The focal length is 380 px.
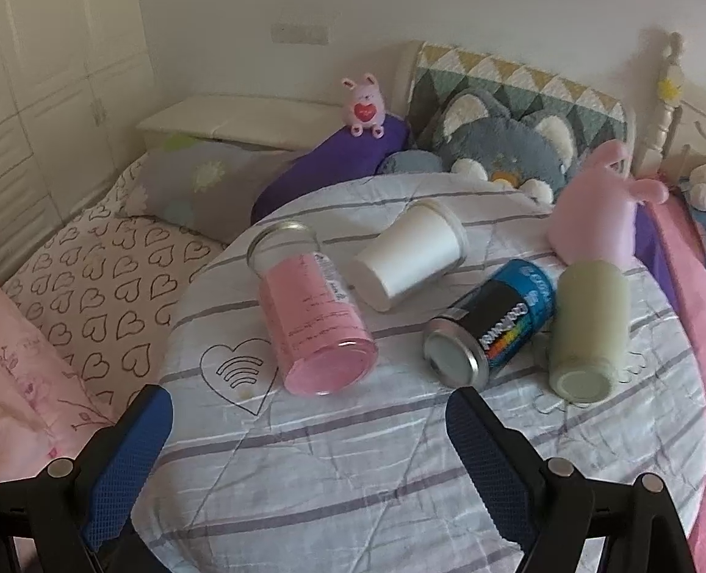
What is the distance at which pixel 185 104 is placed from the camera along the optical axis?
1.459 meters

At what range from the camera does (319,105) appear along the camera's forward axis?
53.63 inches

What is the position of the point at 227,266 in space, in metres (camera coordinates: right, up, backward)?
(-0.123, 0.020, -0.357)

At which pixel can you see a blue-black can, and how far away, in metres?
(493,332), 0.245 metres

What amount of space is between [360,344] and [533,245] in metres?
0.275

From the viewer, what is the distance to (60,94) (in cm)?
112.9

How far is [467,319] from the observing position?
250mm

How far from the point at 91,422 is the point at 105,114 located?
63.26 inches

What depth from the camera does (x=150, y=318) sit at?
826mm

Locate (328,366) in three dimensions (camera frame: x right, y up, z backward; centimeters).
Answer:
(-1.5, -5.1, -23.9)

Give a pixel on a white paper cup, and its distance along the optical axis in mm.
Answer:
(408,256), 304 mm

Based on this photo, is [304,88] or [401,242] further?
[304,88]

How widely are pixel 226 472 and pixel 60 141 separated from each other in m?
1.778

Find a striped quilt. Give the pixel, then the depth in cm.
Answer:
[374,481], 22.2 cm

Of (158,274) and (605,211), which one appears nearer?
(605,211)

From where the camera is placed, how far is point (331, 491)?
21.5 centimetres

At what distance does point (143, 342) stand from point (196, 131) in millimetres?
836

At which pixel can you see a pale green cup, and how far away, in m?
(585, 326), 0.248 m

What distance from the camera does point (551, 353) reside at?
0.271m

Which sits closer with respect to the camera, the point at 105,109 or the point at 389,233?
the point at 389,233

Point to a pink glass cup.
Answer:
(313, 323)

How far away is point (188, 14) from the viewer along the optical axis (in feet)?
4.097
